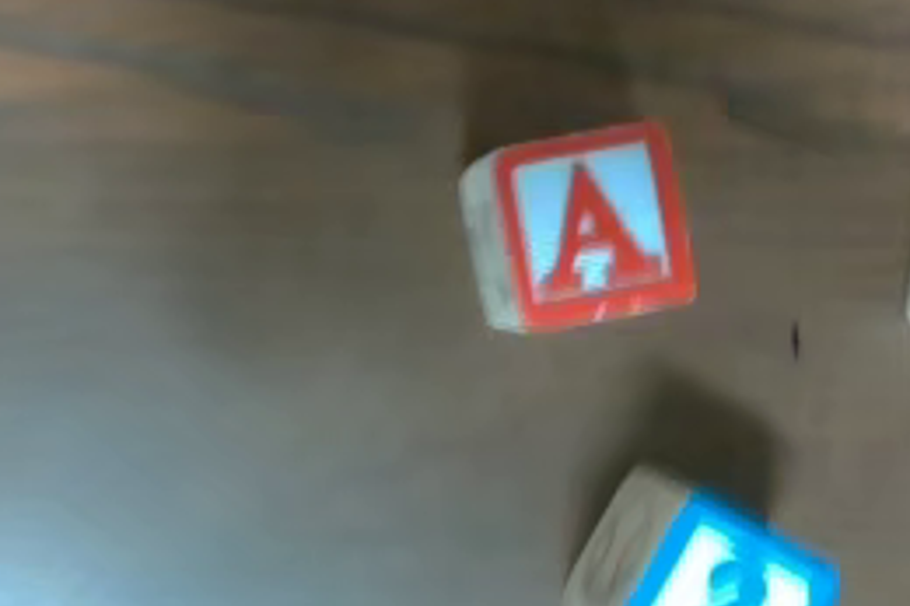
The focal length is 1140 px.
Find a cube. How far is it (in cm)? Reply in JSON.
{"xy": [572, 204], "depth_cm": 18.4}
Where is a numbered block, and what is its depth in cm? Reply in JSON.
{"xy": [694, 600], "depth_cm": 18.5}
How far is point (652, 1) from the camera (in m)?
0.21
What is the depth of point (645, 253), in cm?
18.4
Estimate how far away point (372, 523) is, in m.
0.21
